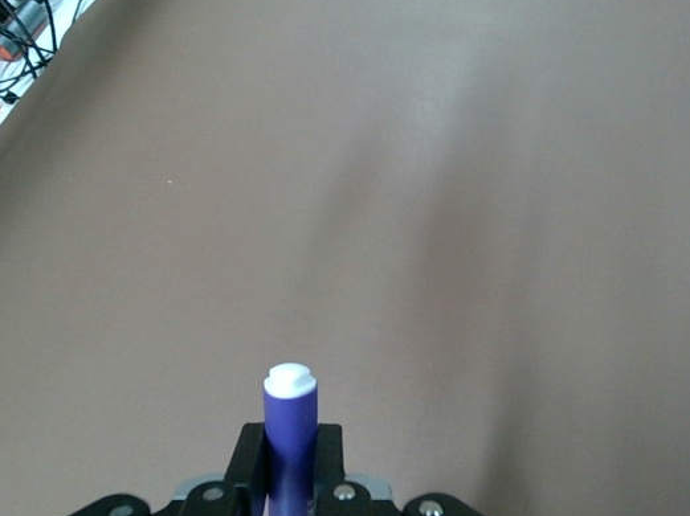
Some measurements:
| the spot at pixel (335, 181) distance from the purple pen at (290, 455) | 13.5 inches |
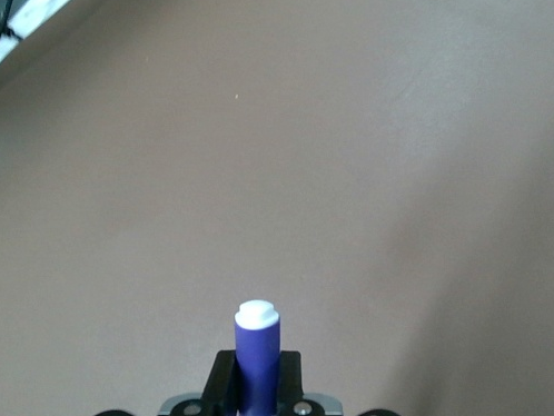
| the purple pen at (256, 370) distance from the spot at pixel (25, 305) | 14.3 inches |
